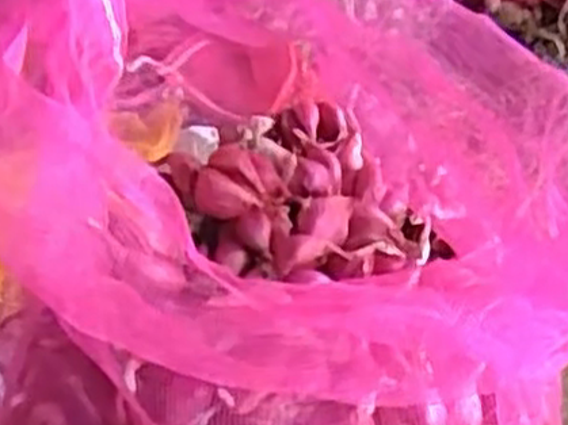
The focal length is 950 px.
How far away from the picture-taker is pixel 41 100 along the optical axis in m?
0.429

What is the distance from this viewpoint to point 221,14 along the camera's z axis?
0.575 metres

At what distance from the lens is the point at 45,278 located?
0.411 metres

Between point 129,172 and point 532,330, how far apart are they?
0.184m

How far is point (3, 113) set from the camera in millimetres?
447

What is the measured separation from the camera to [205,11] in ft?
1.883

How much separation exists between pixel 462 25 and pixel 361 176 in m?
0.716

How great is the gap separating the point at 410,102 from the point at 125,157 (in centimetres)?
71.5

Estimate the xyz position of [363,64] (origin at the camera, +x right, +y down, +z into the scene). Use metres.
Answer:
(0.099, -0.183, 1.163)

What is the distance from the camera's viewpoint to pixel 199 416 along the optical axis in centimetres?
46.8

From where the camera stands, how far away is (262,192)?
504 millimetres

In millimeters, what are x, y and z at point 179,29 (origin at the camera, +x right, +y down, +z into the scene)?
(-109, -196, 1033)

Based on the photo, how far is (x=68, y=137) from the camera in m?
0.422

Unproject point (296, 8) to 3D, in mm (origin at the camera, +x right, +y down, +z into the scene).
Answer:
(16, -253, 1180)

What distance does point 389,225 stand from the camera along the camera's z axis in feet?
1.757
